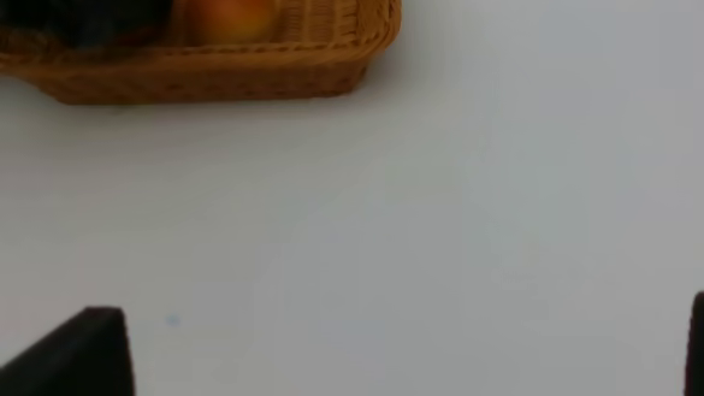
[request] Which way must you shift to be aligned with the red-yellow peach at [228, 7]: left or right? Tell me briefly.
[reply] Easy: left.
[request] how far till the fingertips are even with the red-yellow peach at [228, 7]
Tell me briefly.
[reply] About 41.2 centimetres along the axis.
